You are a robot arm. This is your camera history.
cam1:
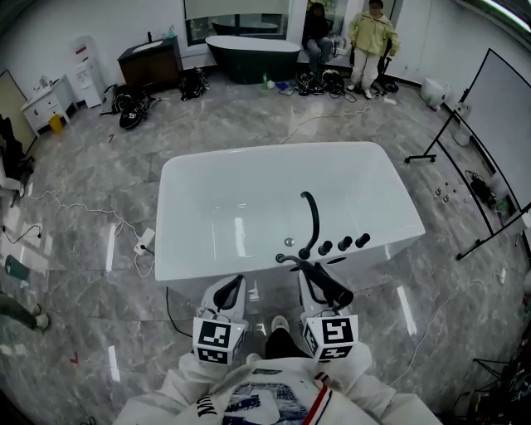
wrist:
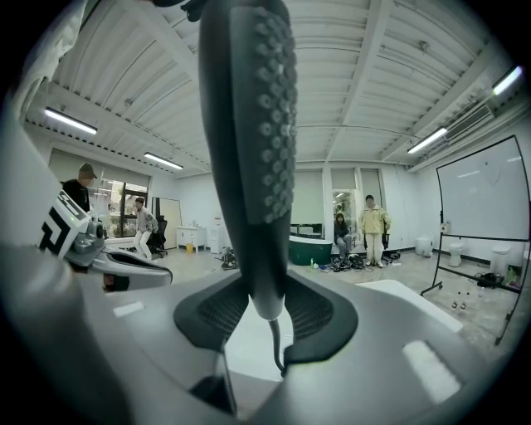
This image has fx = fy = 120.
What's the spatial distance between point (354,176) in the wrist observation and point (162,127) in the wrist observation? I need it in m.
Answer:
Roughly 4.64m in a straight line.
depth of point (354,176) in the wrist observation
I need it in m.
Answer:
Around 3.05m.
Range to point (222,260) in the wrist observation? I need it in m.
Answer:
Approximately 2.83m.
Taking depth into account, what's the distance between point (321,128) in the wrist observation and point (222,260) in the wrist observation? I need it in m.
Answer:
Straight line: 3.61m.
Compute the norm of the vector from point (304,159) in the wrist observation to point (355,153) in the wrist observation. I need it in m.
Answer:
The distance is about 1.42m.
